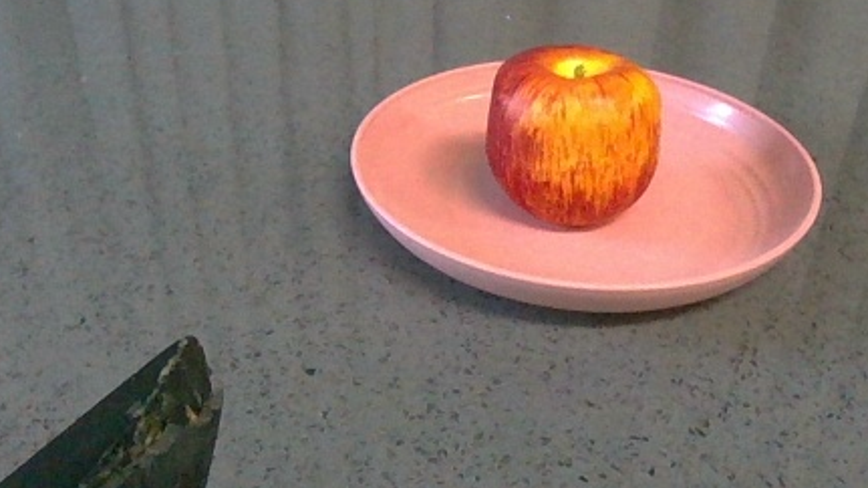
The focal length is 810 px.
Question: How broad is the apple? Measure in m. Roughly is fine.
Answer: 0.07 m

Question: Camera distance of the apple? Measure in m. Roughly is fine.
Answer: 0.30 m

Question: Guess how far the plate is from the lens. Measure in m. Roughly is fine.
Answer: 0.33 m

